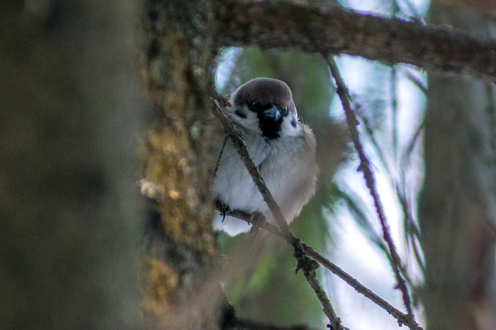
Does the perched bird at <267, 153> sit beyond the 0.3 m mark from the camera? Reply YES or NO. YES.
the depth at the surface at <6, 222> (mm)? 220 mm.
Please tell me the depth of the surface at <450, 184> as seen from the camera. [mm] 468 mm.
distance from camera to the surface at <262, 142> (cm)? 43.0 cm.
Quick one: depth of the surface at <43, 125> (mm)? 224 mm.
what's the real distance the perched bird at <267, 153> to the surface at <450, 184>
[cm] 12.0 cm.
